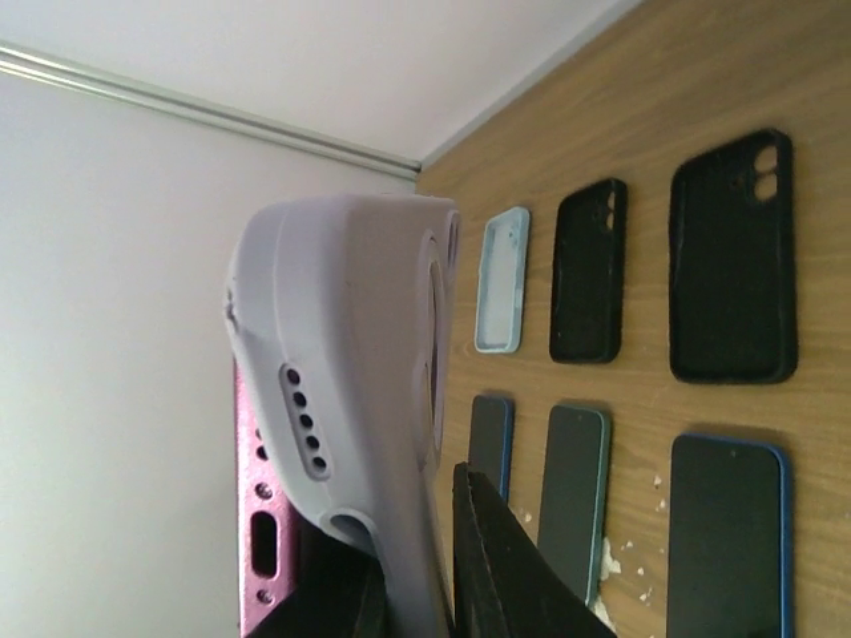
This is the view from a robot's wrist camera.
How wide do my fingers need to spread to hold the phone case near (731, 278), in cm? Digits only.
7.7
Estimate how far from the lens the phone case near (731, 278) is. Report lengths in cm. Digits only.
31.5
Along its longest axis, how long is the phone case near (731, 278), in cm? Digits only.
15.1
